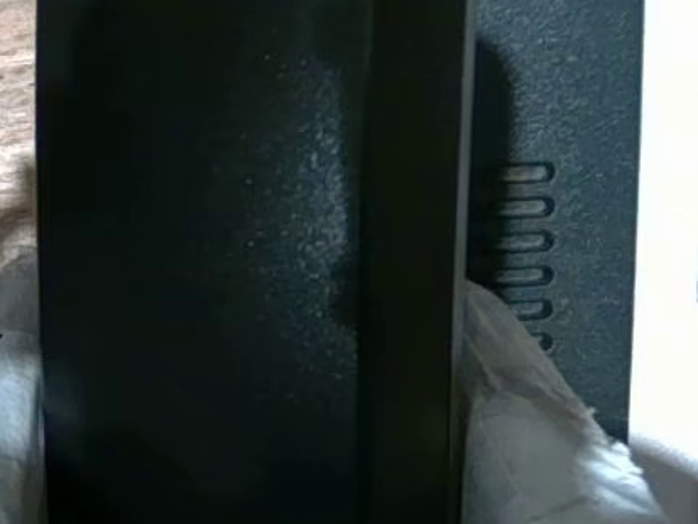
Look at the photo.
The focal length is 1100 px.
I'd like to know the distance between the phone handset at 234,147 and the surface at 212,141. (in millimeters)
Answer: 2 millimeters
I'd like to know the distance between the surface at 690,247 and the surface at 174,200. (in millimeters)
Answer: 66 millimeters
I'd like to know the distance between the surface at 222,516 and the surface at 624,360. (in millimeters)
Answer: 59 millimeters
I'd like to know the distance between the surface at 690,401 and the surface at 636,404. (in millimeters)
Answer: 6 millimeters
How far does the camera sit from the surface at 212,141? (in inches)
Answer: 4.0 inches
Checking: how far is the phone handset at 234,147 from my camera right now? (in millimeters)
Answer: 101 millimeters
